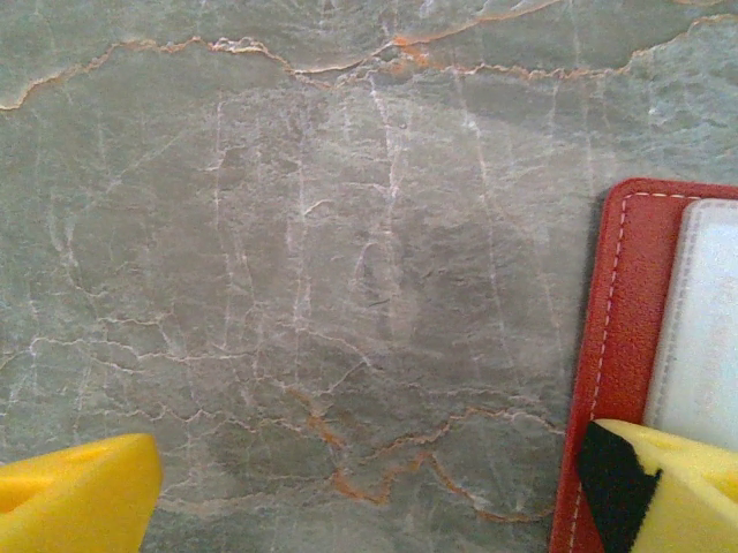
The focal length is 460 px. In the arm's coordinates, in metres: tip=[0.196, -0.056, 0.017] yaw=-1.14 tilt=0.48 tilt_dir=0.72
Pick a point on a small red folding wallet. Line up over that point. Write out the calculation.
Small red folding wallet: at (641, 216)
Going straight down, the gripper lands at: (377, 427)
Error right in the picture ≈ 0.055 m
Error up in the picture ≈ 0.046 m
Picture right, in the arm's axes = (cos(yaw), sin(yaw)) = (cos(-1.14), sin(-1.14)) = (0.418, -0.909)
Picture up, in the arm's axes = (-sin(yaw), cos(yaw)) = (0.909, 0.418)
Move = error right · picture right + error up · picture up = 0.055 · (0.418, -0.909) + 0.046 · (0.909, 0.418) = (0.065, -0.031) m
Target = tip + move = (0.196, -0.056) + (0.065, -0.031) = (0.261, -0.087) m
Length of the move = √(0.065² + (-0.031)²) = 0.072 m
Already lined up (within 0.02 m)? 0.072 ≥ 0.02, so no
